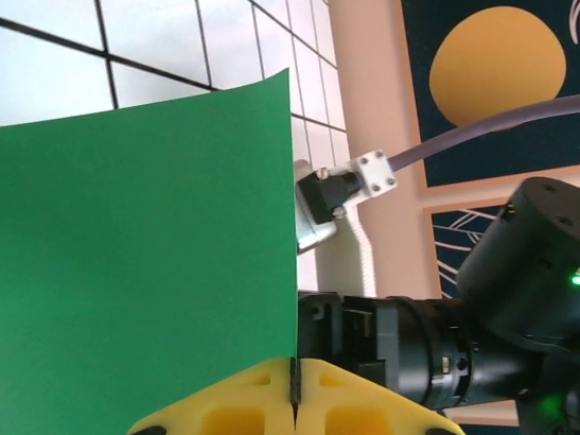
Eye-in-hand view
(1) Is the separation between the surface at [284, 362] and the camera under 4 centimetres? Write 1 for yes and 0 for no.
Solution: 0
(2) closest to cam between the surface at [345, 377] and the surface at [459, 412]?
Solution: the surface at [345, 377]
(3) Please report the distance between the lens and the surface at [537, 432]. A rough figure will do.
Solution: about 20 centimetres
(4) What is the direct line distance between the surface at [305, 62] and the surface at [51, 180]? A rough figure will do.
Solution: about 44 centimetres
